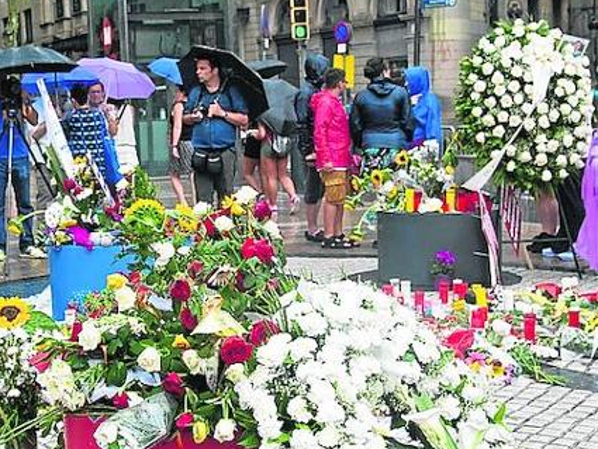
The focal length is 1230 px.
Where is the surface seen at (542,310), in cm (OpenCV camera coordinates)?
(161, 58, 841)

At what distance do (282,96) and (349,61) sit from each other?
14900mm

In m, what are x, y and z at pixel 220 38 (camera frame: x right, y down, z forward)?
(-1.37, -3.19, 21.34)

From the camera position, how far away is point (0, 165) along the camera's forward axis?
12.0m

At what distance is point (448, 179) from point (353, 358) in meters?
6.18

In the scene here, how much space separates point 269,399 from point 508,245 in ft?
30.3

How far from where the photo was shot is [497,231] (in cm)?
1042

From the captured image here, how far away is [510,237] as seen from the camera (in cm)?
1149

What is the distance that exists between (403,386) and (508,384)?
11.0ft

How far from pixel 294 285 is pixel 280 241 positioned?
0.38 m

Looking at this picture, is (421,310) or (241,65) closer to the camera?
(421,310)

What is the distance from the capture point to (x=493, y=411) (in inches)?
161

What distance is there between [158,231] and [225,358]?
3.74 feet

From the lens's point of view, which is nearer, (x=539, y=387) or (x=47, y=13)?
(x=539, y=387)

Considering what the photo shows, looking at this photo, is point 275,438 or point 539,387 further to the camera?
point 539,387

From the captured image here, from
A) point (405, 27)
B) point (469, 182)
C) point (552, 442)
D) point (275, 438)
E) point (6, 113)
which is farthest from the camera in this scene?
point (405, 27)

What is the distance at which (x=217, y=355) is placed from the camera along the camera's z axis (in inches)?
147

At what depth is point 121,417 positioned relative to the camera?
371cm

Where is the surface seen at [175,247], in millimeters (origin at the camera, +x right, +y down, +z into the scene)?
(-427, 78, 4229)

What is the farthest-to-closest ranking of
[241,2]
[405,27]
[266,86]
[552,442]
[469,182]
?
1. [241,2]
2. [405,27]
3. [266,86]
4. [469,182]
5. [552,442]

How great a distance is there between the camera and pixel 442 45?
34.7 meters

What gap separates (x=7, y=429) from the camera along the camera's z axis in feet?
13.7

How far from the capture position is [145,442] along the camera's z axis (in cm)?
367
